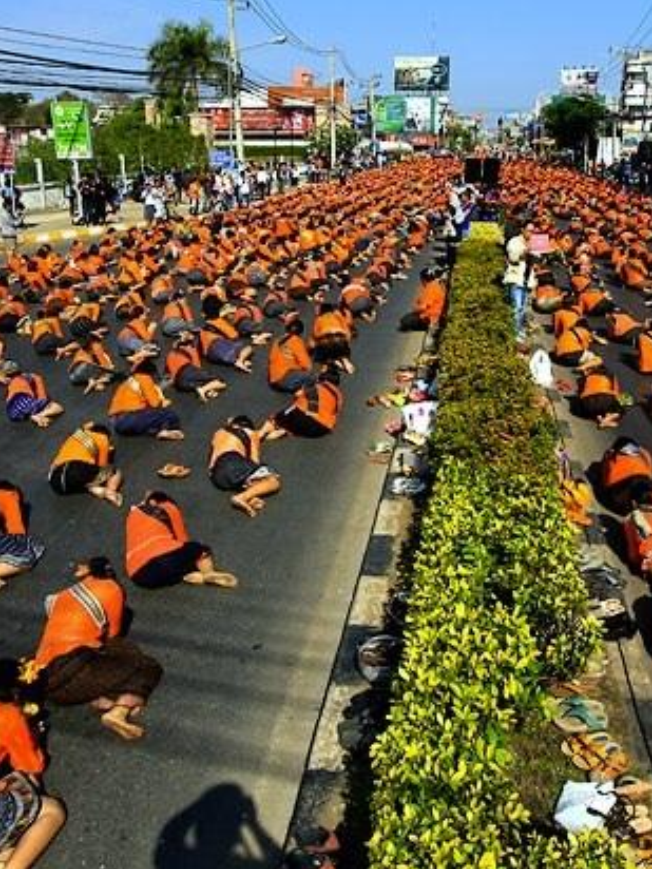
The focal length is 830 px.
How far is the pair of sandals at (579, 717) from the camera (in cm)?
532.8
